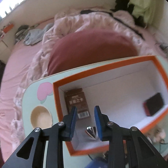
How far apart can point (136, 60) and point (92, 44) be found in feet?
0.374

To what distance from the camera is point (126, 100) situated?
0.149 metres

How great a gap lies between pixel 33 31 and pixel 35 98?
1.043 m

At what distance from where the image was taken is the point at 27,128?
147mm

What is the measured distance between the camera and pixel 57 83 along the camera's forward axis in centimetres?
12.7

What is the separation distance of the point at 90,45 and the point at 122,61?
0.334ft

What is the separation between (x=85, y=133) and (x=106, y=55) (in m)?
0.187

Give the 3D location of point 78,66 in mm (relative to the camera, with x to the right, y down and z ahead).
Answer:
(-14, -43, 195)

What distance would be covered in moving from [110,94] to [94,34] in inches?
6.80

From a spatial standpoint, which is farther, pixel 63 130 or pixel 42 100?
pixel 42 100

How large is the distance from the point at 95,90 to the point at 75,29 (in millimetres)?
403

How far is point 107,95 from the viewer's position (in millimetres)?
159

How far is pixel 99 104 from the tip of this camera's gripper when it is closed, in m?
0.040

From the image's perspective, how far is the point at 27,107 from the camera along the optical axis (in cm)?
16.7

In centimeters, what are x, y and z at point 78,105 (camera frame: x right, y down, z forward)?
(-1.1, 4.1, 14.7)

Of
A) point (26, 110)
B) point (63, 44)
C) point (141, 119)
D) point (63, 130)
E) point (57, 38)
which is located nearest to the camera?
point (63, 130)

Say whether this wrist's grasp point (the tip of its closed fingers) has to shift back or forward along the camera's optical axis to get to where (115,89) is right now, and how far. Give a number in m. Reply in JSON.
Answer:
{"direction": "forward", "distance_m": 0.033}

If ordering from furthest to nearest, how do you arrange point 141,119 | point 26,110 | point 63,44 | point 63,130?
point 63,44 > point 26,110 > point 141,119 > point 63,130

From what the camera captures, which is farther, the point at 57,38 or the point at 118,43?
the point at 57,38

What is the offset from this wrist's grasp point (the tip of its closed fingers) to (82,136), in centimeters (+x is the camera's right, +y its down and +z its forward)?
(-0.6, 6.2, 0.4)

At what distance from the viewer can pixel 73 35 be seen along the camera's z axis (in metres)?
0.210

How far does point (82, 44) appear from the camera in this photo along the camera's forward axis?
192 mm

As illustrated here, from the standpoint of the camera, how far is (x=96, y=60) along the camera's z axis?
0.191 metres

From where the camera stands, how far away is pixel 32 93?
18.2 cm

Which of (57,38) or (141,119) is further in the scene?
(57,38)

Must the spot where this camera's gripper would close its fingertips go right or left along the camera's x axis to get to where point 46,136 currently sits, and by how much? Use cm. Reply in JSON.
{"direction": "left", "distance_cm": 3.9}

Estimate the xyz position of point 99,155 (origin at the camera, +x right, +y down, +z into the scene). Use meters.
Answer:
(0.032, 0.142, 0.109)
